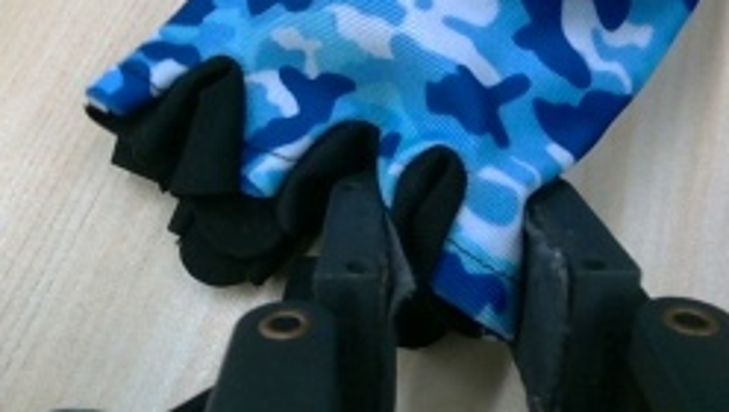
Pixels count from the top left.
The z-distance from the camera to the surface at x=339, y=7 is 87 mm.
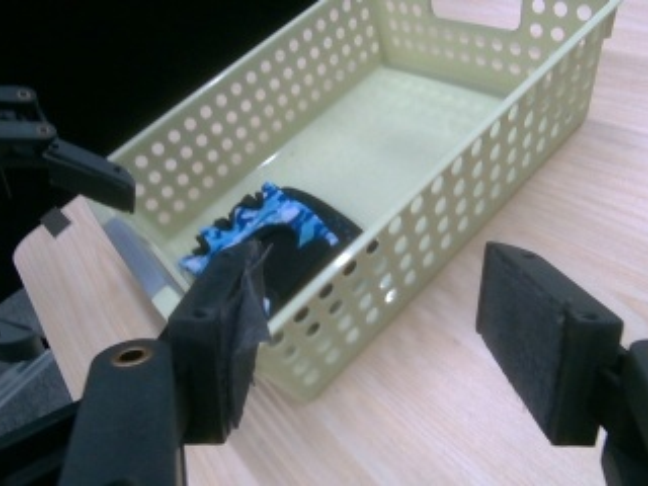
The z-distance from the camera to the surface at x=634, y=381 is 62 mm.
